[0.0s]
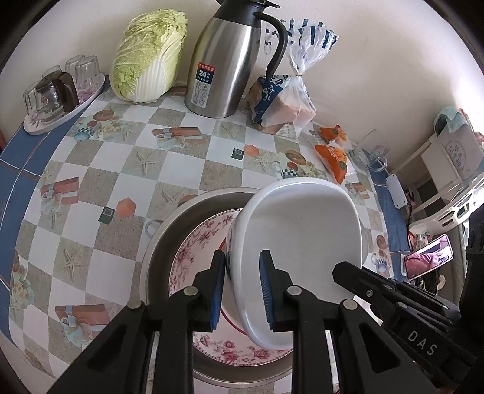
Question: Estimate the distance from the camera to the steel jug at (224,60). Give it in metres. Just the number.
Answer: 0.253

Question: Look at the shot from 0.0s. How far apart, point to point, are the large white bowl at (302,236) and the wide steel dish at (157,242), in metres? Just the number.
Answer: 0.135

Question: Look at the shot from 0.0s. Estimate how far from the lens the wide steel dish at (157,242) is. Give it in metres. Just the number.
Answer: 0.167

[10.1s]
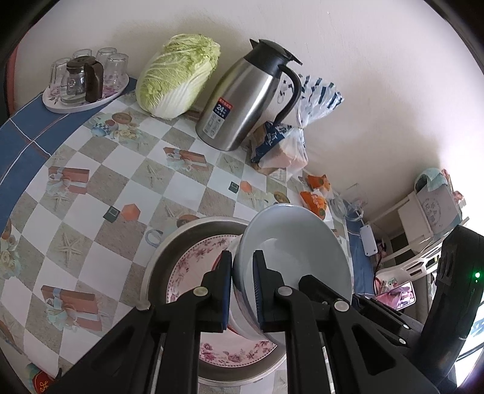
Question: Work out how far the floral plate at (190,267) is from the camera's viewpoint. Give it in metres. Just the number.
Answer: 0.224

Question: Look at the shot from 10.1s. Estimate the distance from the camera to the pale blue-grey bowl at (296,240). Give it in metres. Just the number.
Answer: 0.159

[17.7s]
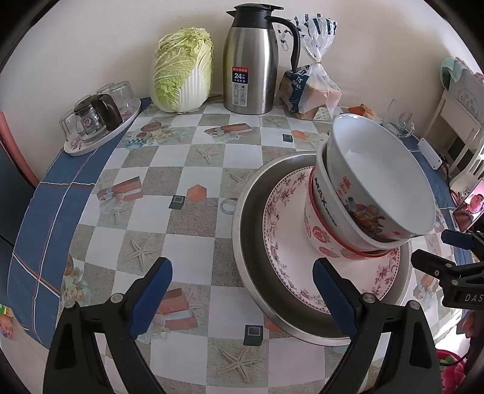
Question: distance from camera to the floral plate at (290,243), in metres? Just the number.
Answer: 0.194

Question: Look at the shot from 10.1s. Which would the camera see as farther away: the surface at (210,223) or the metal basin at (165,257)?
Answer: surface at (210,223)

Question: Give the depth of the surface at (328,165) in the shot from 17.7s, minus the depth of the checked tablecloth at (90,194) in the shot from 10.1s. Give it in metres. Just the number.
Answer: -0.104

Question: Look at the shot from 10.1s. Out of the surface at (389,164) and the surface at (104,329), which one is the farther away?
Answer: surface at (389,164)

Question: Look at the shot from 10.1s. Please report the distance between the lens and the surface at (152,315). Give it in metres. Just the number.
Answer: 0.063

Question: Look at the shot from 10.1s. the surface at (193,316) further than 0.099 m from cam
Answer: No.

